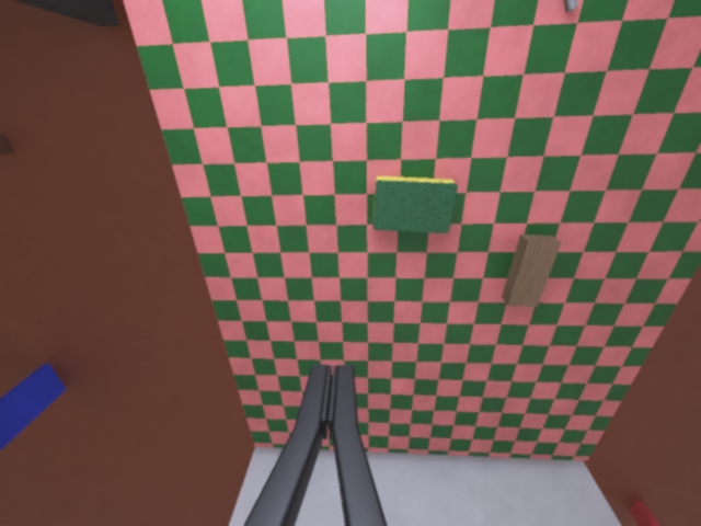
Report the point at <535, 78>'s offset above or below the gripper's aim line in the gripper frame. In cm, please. up 11.4 centimetres
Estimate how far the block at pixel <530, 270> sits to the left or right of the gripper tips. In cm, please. right 25.2 centimetres
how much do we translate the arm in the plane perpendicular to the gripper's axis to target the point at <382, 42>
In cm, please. right 3.3 centimetres and up 14.9 centimetres
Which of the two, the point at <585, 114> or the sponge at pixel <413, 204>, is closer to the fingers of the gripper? the sponge at pixel <413, 204>
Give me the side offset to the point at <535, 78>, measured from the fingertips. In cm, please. right 20.6 centimetres
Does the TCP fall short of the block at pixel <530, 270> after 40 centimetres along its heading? no
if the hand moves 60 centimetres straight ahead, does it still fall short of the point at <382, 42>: no
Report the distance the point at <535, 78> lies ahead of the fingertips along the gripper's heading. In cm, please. around 32.3 centimetres
